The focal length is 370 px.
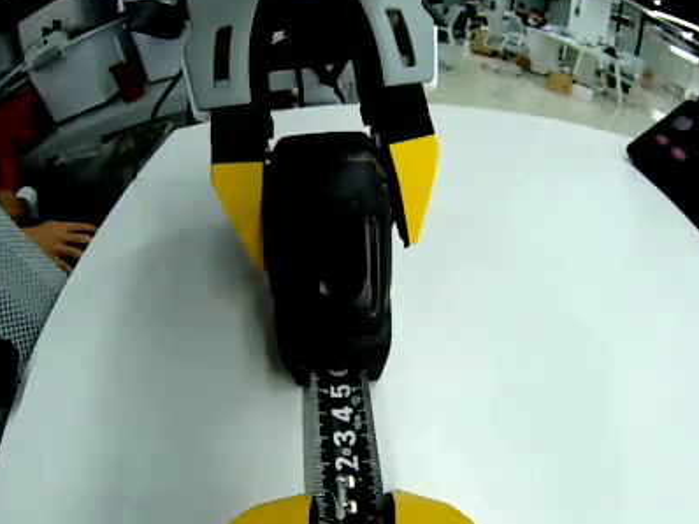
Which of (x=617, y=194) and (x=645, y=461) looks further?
(x=617, y=194)

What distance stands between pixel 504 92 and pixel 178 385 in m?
3.423

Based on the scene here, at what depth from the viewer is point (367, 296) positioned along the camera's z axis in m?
0.130

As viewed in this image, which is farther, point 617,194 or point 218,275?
point 617,194

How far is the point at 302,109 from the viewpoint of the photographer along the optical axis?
0.434 m

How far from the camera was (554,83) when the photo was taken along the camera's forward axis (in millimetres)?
3206

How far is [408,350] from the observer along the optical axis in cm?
16.5

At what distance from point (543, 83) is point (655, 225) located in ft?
13.255

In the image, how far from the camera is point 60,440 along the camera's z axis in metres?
0.128

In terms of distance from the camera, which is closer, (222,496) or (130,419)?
(222,496)

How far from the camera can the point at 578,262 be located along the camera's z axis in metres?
0.202

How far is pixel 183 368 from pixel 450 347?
12.8cm

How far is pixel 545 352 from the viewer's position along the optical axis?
15.7 centimetres

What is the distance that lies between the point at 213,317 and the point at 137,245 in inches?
4.31

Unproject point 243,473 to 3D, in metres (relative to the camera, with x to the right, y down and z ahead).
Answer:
(-0.042, 0.081, 0.124)

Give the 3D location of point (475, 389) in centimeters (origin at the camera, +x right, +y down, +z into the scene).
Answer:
(5.4, 5.4, 14.7)

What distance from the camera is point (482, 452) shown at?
0.125m
